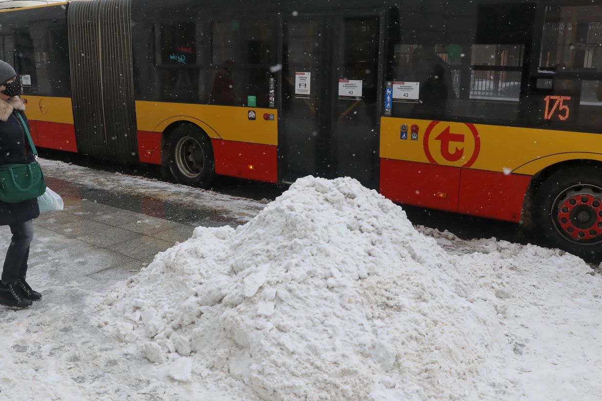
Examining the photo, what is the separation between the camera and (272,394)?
3553 millimetres

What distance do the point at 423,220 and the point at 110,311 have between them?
4.75m

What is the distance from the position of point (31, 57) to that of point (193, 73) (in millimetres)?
4540

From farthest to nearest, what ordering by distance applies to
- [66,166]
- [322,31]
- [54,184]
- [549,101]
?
[66,166] → [54,184] → [322,31] → [549,101]

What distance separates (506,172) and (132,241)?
4284mm

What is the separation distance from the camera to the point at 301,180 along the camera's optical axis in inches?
211

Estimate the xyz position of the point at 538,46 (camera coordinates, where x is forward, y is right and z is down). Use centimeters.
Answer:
(644, 251, -163)

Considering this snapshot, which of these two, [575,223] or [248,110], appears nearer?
[575,223]

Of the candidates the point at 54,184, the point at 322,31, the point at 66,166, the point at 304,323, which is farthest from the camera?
the point at 66,166

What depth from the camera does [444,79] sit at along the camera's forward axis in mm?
7058

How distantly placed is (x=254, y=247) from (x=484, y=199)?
11.3 ft

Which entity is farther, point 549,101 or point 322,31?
point 322,31

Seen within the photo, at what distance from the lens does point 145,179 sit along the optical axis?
10.6 meters

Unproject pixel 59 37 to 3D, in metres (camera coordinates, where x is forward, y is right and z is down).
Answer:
(11.29, -4.61, -3.11)

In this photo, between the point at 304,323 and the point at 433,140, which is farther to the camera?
the point at 433,140

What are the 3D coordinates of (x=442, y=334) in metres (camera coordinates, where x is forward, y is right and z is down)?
(4.00, 0.93, 0.89)

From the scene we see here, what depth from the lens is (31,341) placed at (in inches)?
167

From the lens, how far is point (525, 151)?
666 centimetres

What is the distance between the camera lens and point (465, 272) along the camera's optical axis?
17.8 feet

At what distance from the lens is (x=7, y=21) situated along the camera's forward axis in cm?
1211

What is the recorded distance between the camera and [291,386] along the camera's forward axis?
3551 mm

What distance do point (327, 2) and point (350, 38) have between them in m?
0.61

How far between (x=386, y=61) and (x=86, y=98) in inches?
243
